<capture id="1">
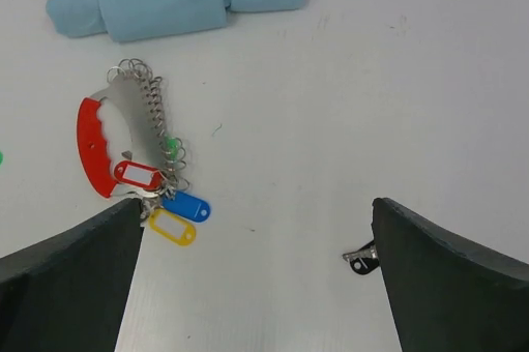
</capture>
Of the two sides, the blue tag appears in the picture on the left.
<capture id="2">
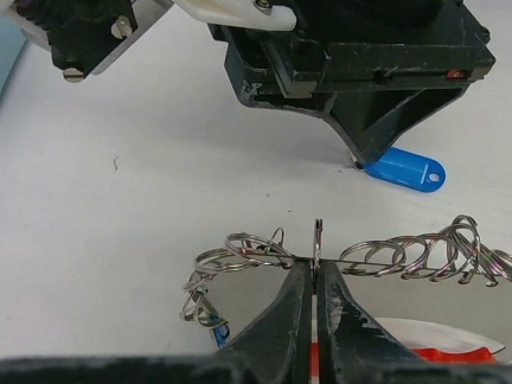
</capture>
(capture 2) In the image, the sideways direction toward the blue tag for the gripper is right.
